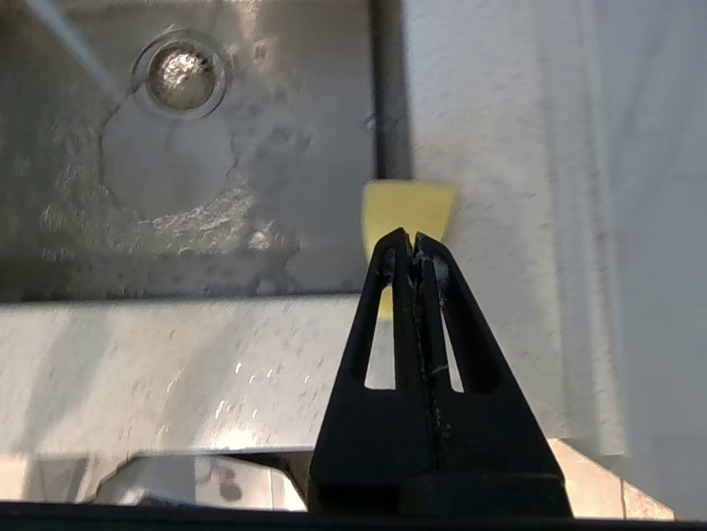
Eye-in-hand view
the surface at (250, 57) z distance from camera (metres) = 0.609
distance camera to the surface at (354, 31) (metres) = 0.607
camera depth of the surface at (334, 228) (metres) = 0.569
the surface at (460, 96) observed depth (metres) = 0.346
depth to the surface at (97, 415) (metres) = 0.327
estimated depth of the surface at (461, 198) (metres) = 0.335
